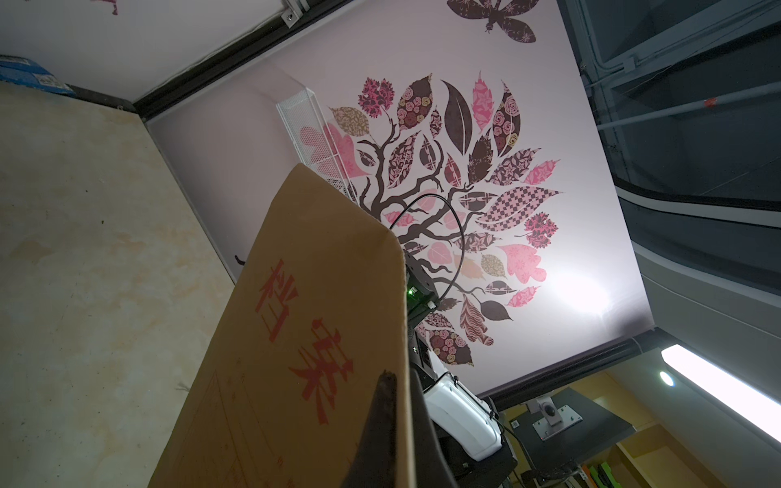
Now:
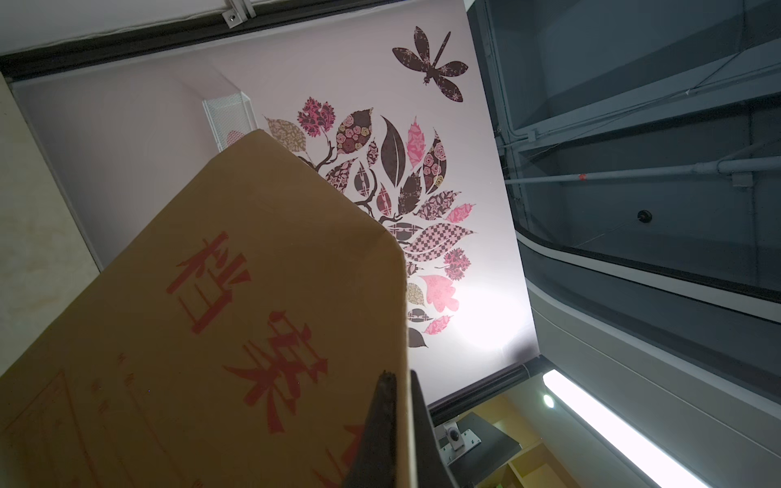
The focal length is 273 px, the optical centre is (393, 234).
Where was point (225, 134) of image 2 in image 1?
[298, 131]
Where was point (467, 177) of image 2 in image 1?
[546, 130]
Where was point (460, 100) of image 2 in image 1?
[532, 40]
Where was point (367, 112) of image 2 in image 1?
[426, 80]
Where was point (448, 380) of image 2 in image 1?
[538, 354]
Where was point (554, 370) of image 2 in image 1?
[675, 344]
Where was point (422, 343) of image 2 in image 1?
[506, 316]
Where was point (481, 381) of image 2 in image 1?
[578, 356]
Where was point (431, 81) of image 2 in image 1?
[495, 26]
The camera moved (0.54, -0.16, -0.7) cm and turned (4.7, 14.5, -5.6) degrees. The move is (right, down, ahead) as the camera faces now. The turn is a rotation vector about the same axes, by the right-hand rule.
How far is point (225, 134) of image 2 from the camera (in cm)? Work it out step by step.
Same point in image 1: (298, 131)
Lens distortion: small
Without the rotation = (298, 131) rotated by (-4.7, -14.5, 5.6) degrees = (227, 132)
Disparity in x = 227 − 225 = 2 px, too small to triangulate
Estimated depth ≈ 60.4 cm
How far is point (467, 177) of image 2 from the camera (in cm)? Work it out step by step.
Same point in image 1: (546, 130)
Lens distortion: small
Without the rotation = (546, 130) rotated by (-4.7, -14.5, 5.6) degrees = (470, 174)
Disparity in x = 470 − 467 = 3 px, too small to triangulate
Estimated depth ≈ 75.2 cm
